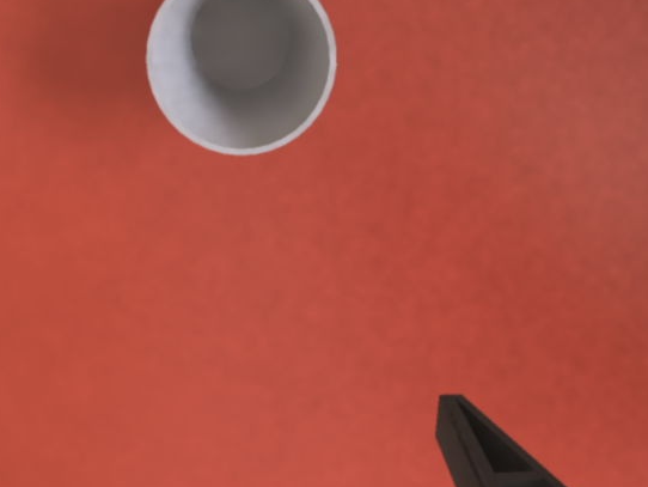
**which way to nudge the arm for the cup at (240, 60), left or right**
Right.

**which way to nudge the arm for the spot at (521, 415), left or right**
Right.

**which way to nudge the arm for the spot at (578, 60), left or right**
Right.

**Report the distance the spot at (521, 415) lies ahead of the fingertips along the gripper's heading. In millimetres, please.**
314 mm.

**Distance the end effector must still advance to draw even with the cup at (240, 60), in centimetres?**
31.5 cm.

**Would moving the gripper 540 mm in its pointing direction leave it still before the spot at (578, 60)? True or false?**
False.

